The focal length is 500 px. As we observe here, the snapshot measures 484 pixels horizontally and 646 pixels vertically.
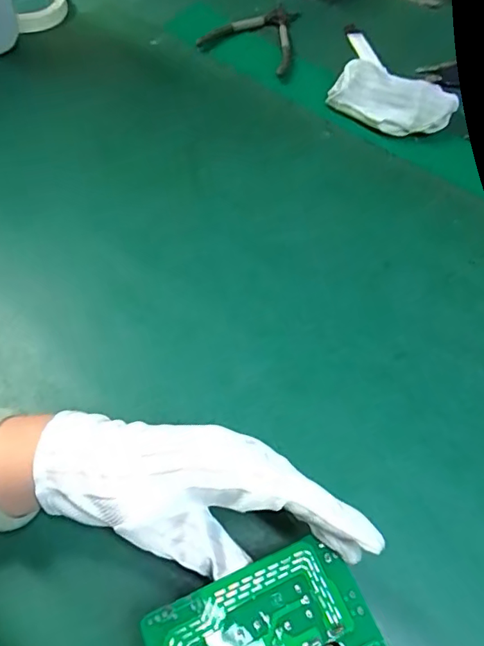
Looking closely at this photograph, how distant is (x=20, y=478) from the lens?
0.281 meters

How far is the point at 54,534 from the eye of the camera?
1.032ft

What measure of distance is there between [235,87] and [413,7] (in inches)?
12.94

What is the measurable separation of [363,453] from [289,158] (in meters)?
0.301

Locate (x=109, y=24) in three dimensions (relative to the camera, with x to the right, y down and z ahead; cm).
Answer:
(-16.1, -36.3, 61.2)

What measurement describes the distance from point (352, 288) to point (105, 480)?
0.265 metres

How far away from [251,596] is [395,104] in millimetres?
481

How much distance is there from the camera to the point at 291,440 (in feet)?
1.187

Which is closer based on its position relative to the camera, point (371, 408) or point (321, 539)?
point (321, 539)

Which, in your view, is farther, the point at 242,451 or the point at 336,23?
the point at 336,23

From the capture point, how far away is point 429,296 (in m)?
0.433

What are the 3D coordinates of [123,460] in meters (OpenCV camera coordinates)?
(-0.064, 0.074, 0.270)

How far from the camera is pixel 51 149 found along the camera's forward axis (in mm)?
512

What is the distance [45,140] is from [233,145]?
19.5 centimetres

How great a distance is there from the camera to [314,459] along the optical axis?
35.4 centimetres

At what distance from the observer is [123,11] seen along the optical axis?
0.617 meters

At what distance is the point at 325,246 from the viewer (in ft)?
1.487

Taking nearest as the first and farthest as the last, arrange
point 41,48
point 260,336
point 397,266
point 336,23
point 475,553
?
point 475,553 → point 260,336 → point 397,266 → point 41,48 → point 336,23

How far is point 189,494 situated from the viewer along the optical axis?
256 millimetres

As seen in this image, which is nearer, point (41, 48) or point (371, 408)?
point (371, 408)

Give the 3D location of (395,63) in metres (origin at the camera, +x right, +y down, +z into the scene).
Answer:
(0.205, -0.348, 0.674)

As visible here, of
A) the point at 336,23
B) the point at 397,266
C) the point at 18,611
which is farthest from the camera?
the point at 336,23

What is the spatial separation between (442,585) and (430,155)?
0.413 m
